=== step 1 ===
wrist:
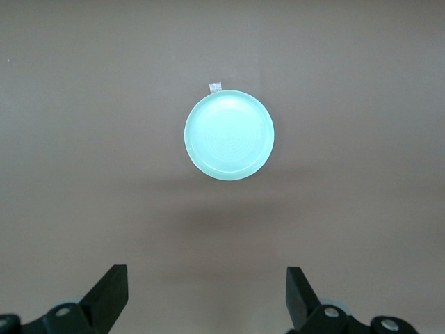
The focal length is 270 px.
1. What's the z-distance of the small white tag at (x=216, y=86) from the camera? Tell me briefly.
Roughly 55.0 centimeters from the viewpoint.
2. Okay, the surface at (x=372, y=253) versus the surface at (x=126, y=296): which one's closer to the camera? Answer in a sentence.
That would be the surface at (x=126, y=296).
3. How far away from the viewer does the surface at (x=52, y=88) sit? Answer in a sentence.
It's roughly 54.9 centimeters from the lens.
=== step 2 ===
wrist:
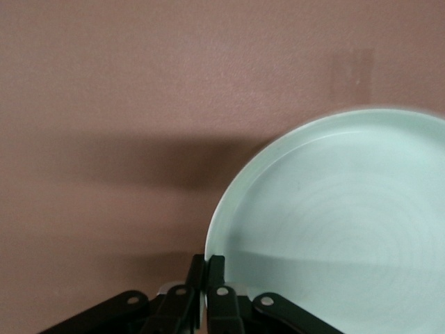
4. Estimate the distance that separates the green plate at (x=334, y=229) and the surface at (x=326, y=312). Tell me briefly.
Looks like 5.4 centimeters.
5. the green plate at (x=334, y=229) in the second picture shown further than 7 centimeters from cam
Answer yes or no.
Yes
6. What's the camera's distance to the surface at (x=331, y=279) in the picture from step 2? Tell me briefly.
About 16.3 centimeters.
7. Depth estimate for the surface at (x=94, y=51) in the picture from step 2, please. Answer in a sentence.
I'd say 14.5 centimeters.
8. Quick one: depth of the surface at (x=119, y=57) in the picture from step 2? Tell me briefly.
Looks like 14.6 centimeters.
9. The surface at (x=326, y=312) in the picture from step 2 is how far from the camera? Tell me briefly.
About 16.6 centimeters.
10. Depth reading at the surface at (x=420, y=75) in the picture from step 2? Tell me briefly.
Somewhere near 14.6 centimeters.
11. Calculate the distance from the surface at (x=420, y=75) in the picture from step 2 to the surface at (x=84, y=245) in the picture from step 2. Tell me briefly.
roughly 21.9 centimeters
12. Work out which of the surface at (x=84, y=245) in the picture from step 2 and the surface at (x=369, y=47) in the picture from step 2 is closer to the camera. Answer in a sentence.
The surface at (x=369, y=47) in the picture from step 2 is the nearer one.
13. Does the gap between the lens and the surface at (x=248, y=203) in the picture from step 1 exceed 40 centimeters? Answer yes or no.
Yes
